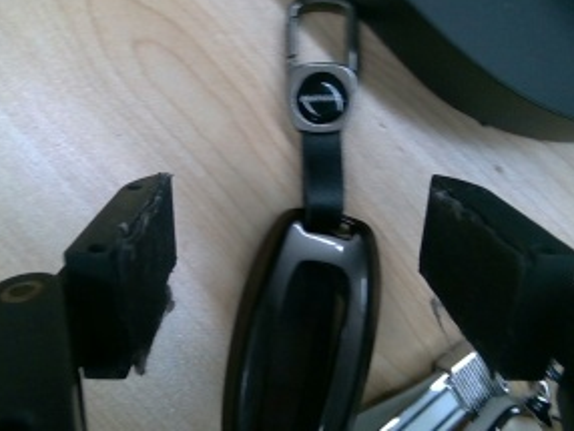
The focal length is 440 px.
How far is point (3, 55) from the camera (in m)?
0.136
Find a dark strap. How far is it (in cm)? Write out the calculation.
Pixel: (322, 145)
Opposite edges: (321, 132), (324, 230)
Size in the image = sqrt((324 - 321)^2 + (230 - 132)^2) = 98 px
Physical size ≈ 2.9 cm
Depth = focal length * physical size / size in the image = 440 * 2.9 / 98 = 13.0 cm
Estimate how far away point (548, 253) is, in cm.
6.6
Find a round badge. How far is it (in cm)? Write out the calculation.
Pixel: (322, 95)
Opposite edges: (304, 81), (340, 118)
Size in the image = sqrt((340 - 304)^2 + (118 - 81)^2) = 52 px
Physical size ≈ 1.6 cm
Depth = focal length * physical size / size in the image = 440 * 1.6 / 52 = 13.5 cm
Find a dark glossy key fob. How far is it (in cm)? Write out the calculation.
Pixel: (308, 311)
Opposite edges: (239, 316), (374, 335)
Size in the image = sqrt((374 - 239)^2 + (335 - 316)^2) = 136 px
Physical size ≈ 4.0 cm
Depth = focal length * physical size / size in the image = 440 * 4.0 / 136 = 12.9 cm
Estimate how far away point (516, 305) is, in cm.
6.7
